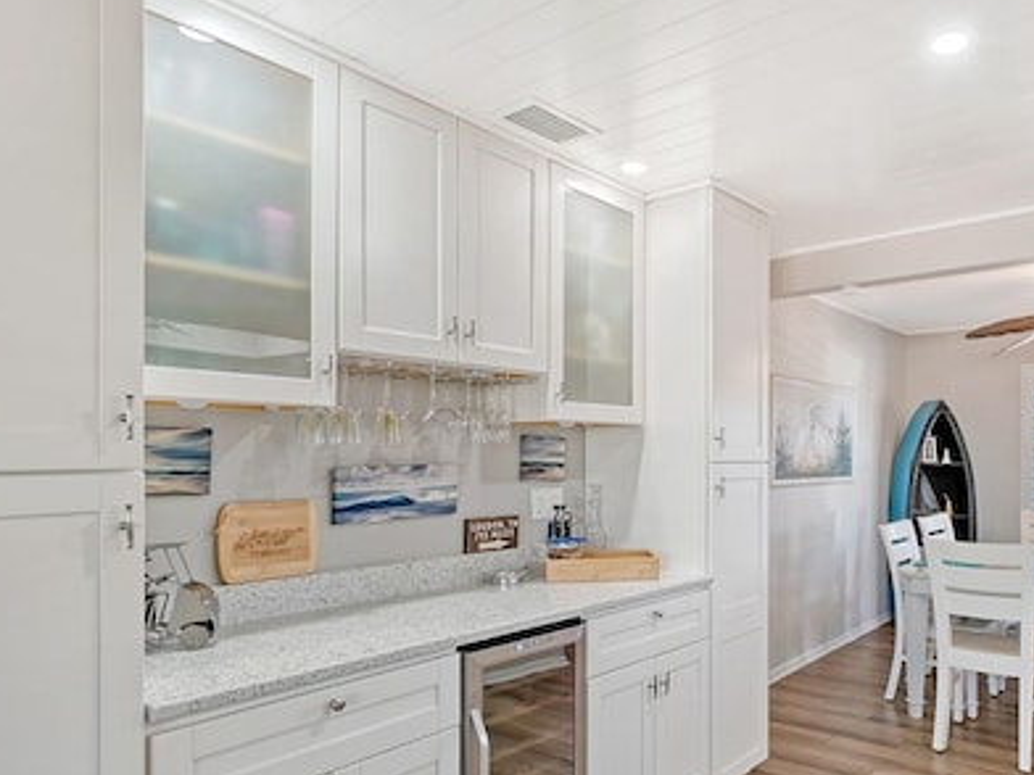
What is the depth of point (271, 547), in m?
2.370
